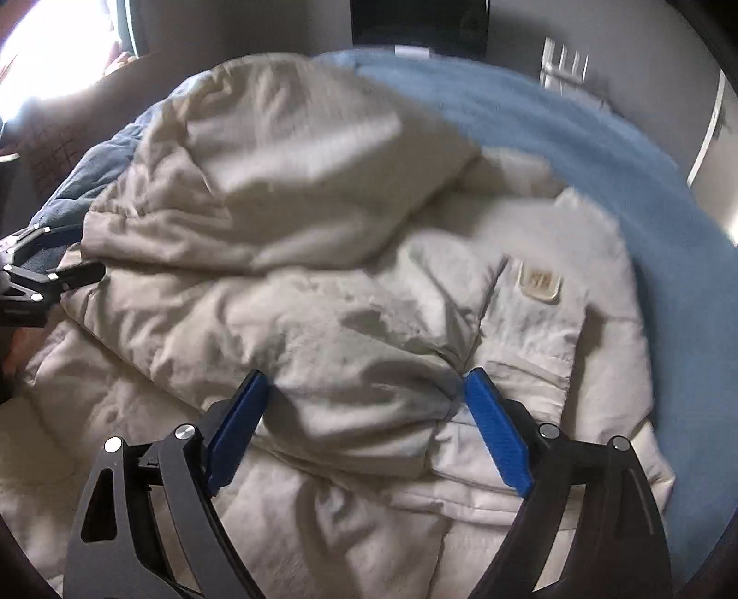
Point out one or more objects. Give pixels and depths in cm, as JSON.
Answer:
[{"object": "blue bedspread", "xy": [576, 152], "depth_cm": 28.3}, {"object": "cream padded jacket", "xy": [350, 295], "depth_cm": 12.3}]

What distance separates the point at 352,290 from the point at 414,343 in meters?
0.036

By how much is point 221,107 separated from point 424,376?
0.252 m

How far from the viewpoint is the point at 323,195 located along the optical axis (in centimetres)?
13.8

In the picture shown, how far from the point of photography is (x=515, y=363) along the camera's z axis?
0.108 metres

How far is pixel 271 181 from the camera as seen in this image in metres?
0.134

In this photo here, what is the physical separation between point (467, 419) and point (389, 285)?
6.8 cm

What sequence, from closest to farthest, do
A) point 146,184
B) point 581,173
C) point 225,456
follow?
point 225,456 < point 146,184 < point 581,173

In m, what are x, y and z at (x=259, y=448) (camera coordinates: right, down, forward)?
(-0.055, 0.075, 0.124)

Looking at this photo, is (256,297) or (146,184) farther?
(146,184)

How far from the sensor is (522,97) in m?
0.367

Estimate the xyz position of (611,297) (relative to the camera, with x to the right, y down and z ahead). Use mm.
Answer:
(173, -2, 148)

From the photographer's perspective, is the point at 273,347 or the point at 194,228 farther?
the point at 194,228

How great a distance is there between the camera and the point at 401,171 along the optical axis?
0.156 m

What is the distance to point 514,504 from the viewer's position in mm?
85

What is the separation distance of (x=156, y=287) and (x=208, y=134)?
0.119 m

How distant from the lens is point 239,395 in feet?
0.279

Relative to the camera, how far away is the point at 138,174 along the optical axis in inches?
6.24
